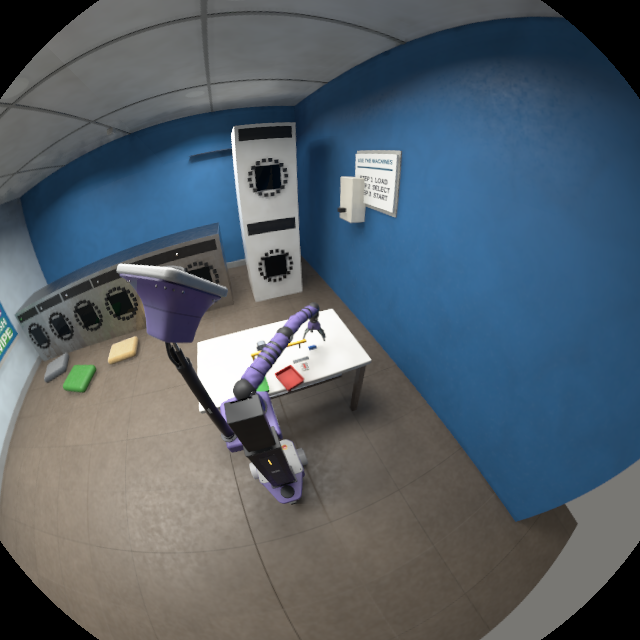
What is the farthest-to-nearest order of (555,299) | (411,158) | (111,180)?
1. (111,180)
2. (411,158)
3. (555,299)

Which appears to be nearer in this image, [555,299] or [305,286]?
[555,299]

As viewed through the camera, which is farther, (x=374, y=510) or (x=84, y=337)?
(x=84, y=337)

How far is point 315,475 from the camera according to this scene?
1618 mm

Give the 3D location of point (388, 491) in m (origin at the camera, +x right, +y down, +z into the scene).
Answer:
(0.549, 1.374, 1.472)

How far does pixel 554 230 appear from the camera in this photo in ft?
2.327

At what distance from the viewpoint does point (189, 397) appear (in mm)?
2177

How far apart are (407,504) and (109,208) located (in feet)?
20.070

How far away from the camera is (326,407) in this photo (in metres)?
2.154

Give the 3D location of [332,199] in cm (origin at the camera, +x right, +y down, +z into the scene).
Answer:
(17.6, -169.2, 299.3)

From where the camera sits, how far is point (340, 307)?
346.4 cm

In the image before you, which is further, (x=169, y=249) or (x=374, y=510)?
(x=169, y=249)

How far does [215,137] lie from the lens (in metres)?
3.032

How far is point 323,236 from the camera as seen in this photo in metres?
3.644

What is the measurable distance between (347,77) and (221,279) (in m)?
3.238

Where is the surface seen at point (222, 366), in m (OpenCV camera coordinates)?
(-0.719, 0.343, 1.604)

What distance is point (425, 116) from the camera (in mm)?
1163

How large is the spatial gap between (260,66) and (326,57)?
0.712m

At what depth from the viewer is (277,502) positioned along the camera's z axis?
4.661ft

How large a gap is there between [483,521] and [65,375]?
18.681 ft

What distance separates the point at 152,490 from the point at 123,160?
5025 millimetres

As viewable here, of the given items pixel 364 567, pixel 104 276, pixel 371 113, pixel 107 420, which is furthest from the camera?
pixel 104 276

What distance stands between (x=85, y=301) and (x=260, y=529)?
3850mm
